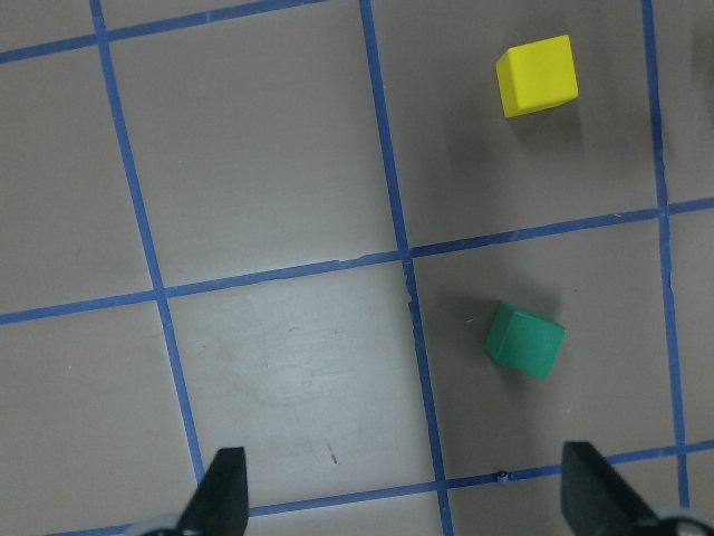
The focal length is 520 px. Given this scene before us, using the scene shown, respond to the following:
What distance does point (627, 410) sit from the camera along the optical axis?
507mm

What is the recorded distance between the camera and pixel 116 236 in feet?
1.615

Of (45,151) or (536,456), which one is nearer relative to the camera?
(45,151)

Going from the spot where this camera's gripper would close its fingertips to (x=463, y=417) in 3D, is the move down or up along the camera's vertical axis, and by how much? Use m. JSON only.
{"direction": "down", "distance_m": 0.088}

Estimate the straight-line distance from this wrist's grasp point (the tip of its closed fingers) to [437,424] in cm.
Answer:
37.1

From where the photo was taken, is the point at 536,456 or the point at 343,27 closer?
the point at 343,27

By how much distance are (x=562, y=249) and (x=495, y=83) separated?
0.165 meters

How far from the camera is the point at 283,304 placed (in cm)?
49.9

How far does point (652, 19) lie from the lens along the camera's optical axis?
45.3 centimetres

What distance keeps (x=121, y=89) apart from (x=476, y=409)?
451mm

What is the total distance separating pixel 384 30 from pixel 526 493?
46.5 cm

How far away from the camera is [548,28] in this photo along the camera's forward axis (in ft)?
1.498

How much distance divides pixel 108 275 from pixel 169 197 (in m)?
0.097

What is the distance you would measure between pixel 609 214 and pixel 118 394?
505 mm

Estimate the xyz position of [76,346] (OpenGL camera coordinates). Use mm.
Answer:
(-279, -75, -510)

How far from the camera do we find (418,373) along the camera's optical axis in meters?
0.506

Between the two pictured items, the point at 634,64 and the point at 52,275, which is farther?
the point at 52,275

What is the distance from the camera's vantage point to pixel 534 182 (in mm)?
477

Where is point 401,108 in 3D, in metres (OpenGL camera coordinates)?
(0.037, 0.146, -0.469)

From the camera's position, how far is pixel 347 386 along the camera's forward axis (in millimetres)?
510

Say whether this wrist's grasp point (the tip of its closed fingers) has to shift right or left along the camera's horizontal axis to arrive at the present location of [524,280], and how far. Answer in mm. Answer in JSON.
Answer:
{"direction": "right", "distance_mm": 144}

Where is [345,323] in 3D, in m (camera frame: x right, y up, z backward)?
(-0.014, -0.051, -0.500)

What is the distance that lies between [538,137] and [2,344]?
0.553m

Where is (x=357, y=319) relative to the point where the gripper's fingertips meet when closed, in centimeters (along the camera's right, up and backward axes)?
(-1.5, 0.9, -33.9)

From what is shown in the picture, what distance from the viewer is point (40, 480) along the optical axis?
532 millimetres
